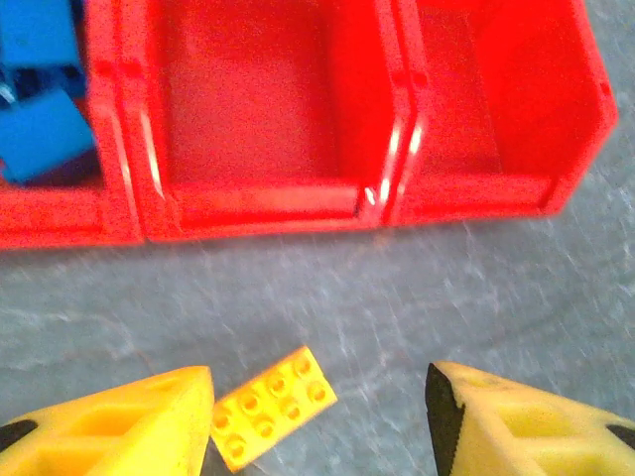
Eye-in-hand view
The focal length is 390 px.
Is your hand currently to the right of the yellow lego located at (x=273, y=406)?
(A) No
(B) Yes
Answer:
B
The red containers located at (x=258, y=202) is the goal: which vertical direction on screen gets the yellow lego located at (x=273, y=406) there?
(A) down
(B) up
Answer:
B
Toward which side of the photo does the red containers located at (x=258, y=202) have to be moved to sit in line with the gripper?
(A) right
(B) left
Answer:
A
